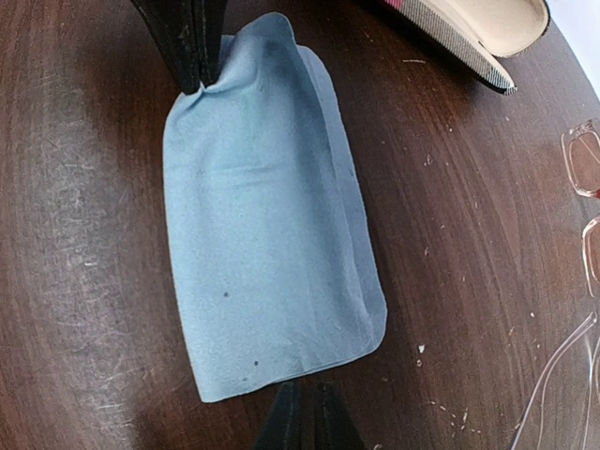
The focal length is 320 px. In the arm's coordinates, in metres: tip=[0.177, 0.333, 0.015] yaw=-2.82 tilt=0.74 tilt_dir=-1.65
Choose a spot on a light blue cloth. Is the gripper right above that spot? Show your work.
Light blue cloth: pixel (279, 297)
Spot straight below the gripper: (301, 387)
Error right in the image ≈ -0.008 m
Error up in the image ≈ 0.032 m
Image right, in the arm's axes = (cos(yaw), sin(yaw)) = (cos(-2.82), sin(-2.82)) = (-0.949, -0.316)
Image up, in the arm's axes = (-sin(yaw), cos(yaw)) = (0.316, -0.949)
Move = error right × image right + error up × image up = -0.008 × (-0.949, -0.316) + 0.032 × (0.316, -0.949) = (0.018, -0.028) m
Target = tip + move = (0.177, 0.333) + (0.018, -0.028) = (0.195, 0.305) m
Distance to move = √(0.018² + (-0.028)²) = 0.033 m
Lined up (within 0.02 m)? 0.033 ≥ 0.02, so no
